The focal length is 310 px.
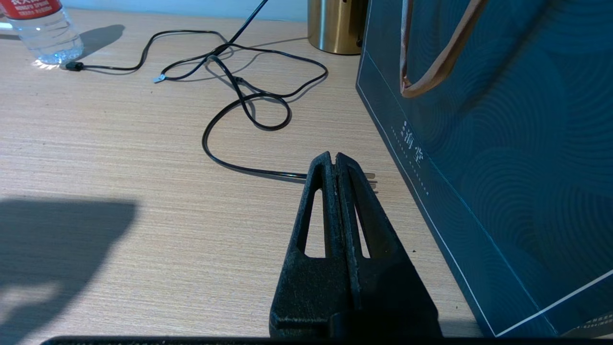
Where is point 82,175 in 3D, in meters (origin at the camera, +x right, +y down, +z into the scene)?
(-0.224, 0.001, 0.304)

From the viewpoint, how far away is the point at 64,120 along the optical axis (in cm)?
36.2

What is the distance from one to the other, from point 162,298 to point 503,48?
10.66 inches

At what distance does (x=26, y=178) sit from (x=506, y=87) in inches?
16.16

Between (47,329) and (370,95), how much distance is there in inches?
14.07

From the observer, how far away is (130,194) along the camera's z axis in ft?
0.948

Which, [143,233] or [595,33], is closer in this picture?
[595,33]

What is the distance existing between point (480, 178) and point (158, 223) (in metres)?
0.255

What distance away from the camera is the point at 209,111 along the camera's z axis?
37.8 centimetres

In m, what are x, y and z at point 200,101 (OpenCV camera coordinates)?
(-0.137, -0.091, 0.391)

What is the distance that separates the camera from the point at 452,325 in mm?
218

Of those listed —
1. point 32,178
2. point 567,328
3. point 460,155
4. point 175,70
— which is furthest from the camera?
point 175,70

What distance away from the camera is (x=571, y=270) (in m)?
0.144

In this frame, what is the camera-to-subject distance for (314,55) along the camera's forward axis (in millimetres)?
479

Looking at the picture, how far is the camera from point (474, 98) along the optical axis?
0.193 metres

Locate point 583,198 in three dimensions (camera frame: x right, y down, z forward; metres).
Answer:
(0.120, 0.011, 0.133)

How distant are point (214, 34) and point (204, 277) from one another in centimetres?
43.3

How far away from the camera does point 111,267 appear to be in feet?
0.783

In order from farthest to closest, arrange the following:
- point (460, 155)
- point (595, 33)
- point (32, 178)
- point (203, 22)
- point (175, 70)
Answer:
point (203, 22) → point (175, 70) → point (32, 178) → point (460, 155) → point (595, 33)

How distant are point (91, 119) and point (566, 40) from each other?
437mm

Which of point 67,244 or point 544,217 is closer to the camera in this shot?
point 544,217

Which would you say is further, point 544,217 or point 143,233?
point 143,233

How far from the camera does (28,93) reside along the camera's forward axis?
0.400m
